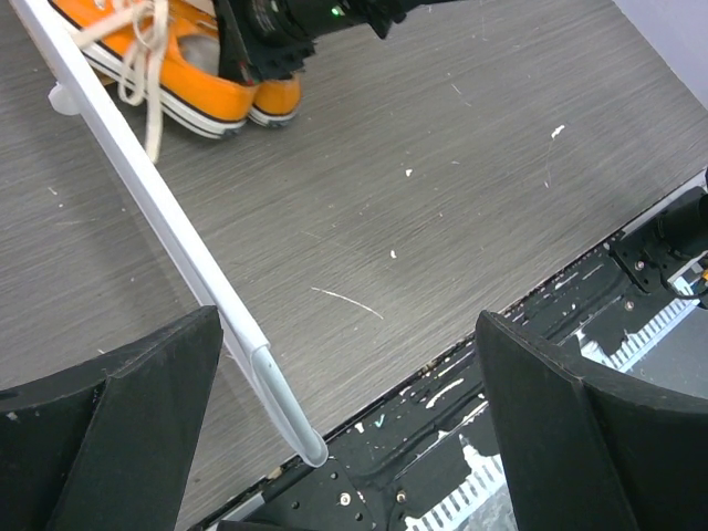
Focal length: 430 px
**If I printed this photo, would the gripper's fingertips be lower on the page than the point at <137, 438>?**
no

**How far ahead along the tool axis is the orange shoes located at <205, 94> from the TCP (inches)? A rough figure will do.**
12 in

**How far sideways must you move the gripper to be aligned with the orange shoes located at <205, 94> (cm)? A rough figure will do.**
14 cm to the left

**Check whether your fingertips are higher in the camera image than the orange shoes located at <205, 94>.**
no

